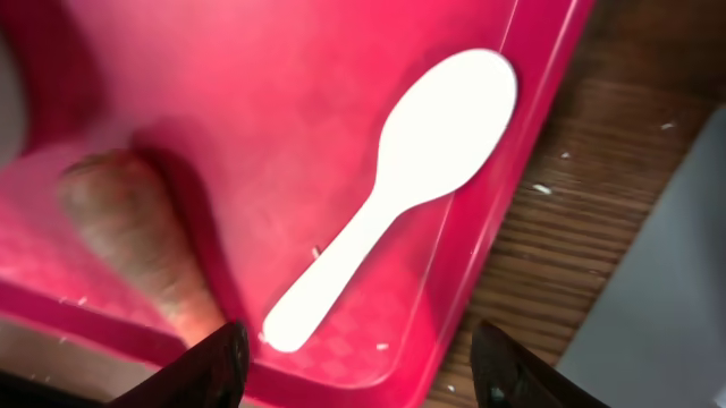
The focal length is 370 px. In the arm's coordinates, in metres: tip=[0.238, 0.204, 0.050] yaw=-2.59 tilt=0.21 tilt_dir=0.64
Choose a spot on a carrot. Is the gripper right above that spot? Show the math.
Carrot: at (136, 238)
Going straight down, the gripper lands at: (389, 231)
Error right in the picture ~ -0.095 m
Error up in the picture ~ -0.002 m
Picture right, in the arm's axes = (cos(yaw), sin(yaw)) = (cos(-2.59), sin(-2.59)) = (-0.852, -0.524)
Picture up, in the arm's axes = (-sin(yaw), cos(yaw)) = (0.524, -0.852)
Move = error right * picture right + error up * picture up = -0.095 * (-0.852, -0.524) + (-0.002) * (0.524, -0.852) = (0.080, 0.051) m
Target = tip + move = (0.238, 0.204) + (0.080, 0.051) = (0.318, 0.255) m
Length of the move = sqrt(0.080**2 + 0.051**2) = 0.095 m
Lined up (within 0.02 m)? 0.095 >= 0.02, so no
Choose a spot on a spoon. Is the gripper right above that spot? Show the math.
Spoon: at (396, 193)
Going straight down, the gripper lands at: (389, 231)
Error right in the picture ~ 0.003 m
Error up in the picture ~ 0.020 m
Picture right, in the arm's axes = (cos(yaw), sin(yaw)) = (cos(-2.59), sin(-2.59)) = (-0.852, -0.524)
Picture up, in the arm's axes = (-sin(yaw), cos(yaw)) = (0.524, -0.852)
Move = error right * picture right + error up * picture up = 0.003 * (-0.852, -0.524) + 0.020 * (0.524, -0.852) = (0.008, -0.019) m
Target = tip + move = (0.238, 0.204) + (0.008, -0.019) = (0.246, 0.185) m
Length of the move = sqrt(0.008**2 + (-0.019)**2) = 0.021 m
Lined up (within 0.02 m)? 0.021 >= 0.02, so no
